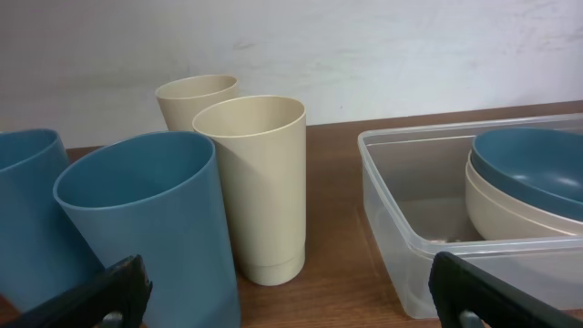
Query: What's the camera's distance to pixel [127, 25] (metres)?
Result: ~0.534 m
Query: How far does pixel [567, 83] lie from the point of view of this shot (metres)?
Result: ~0.639 m
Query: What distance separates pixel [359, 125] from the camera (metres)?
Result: ~0.619 m
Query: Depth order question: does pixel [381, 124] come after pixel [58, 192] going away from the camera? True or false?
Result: True
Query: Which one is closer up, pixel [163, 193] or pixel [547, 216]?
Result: Pixel [163, 193]
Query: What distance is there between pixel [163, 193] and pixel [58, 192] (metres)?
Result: ~0.070 m
